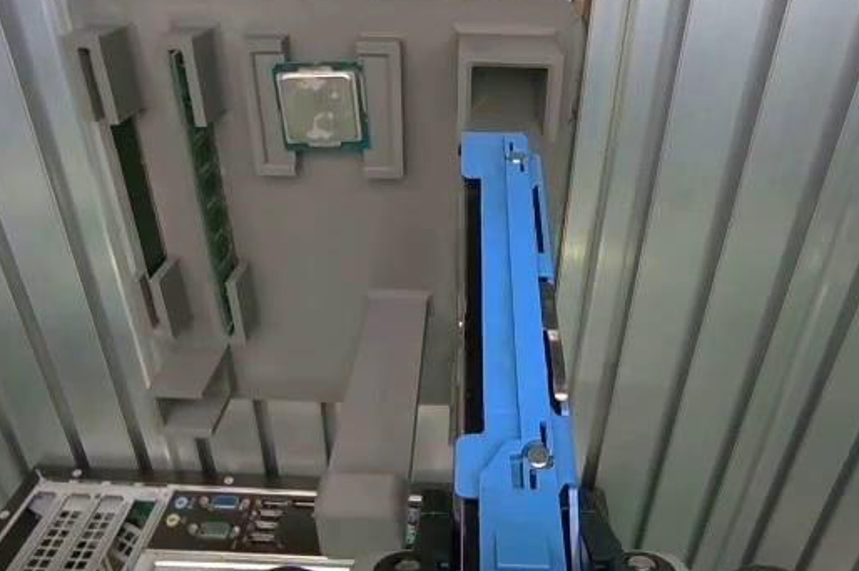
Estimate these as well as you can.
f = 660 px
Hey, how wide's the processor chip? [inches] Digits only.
1.3
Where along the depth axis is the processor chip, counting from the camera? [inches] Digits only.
10.6
